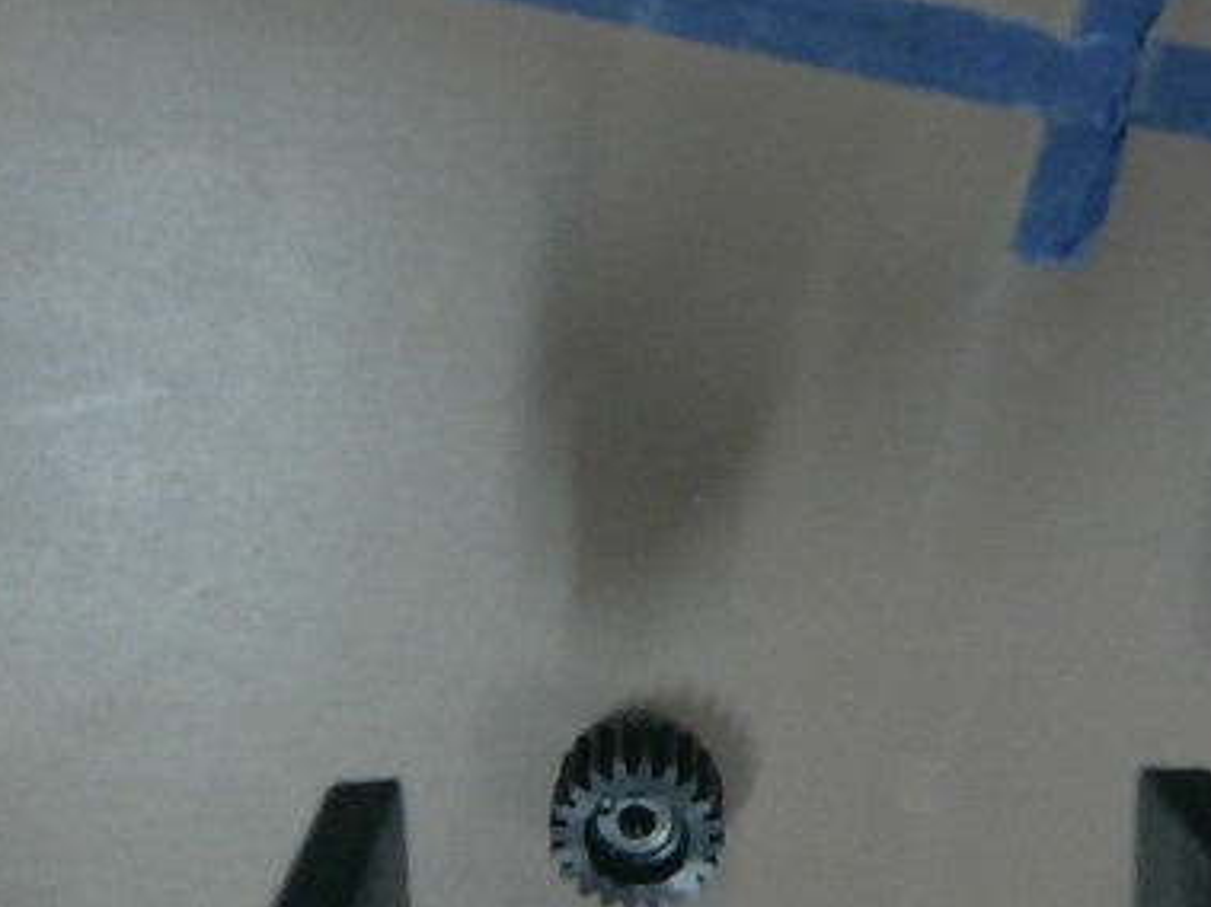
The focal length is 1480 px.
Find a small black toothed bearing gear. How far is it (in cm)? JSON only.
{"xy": [637, 806], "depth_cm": 18.5}
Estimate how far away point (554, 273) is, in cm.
17.5
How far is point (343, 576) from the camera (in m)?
0.184
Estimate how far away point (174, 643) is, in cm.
18.6
